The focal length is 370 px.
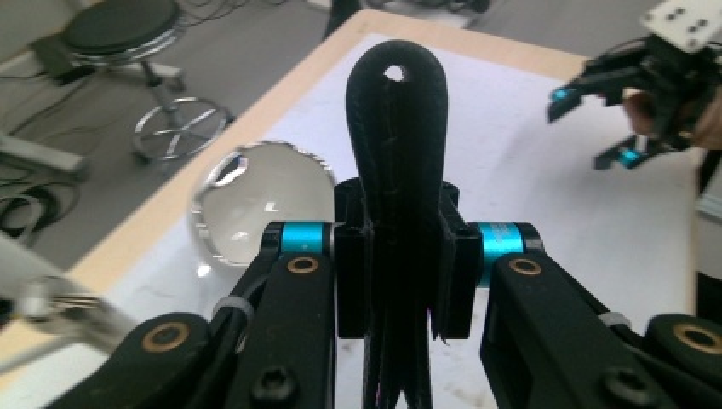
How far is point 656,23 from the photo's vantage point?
0.30 meters

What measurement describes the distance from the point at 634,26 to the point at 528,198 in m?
2.08

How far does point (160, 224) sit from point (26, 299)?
29.3 cm

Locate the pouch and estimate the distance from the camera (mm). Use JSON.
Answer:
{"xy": [395, 144], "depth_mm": 81}

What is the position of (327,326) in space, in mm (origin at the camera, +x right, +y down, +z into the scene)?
(-5, 20, 60)

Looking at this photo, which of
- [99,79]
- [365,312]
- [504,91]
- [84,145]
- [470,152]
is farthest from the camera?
[99,79]

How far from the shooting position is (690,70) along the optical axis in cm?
30.2

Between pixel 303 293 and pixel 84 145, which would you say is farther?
pixel 84 145

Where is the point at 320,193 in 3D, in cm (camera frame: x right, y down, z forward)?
(-3.7, -1.0, 35.8)

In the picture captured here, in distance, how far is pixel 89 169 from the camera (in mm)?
1430

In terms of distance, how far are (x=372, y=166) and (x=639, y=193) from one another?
18.68 inches

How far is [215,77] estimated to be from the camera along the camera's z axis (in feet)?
5.69

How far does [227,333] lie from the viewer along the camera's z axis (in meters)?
0.07

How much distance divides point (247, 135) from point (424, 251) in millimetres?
503

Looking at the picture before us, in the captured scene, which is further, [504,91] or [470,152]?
[504,91]

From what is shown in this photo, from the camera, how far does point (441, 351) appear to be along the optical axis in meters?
0.33

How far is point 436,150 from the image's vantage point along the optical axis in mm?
83

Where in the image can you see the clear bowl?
[257,200]

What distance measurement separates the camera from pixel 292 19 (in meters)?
2.07
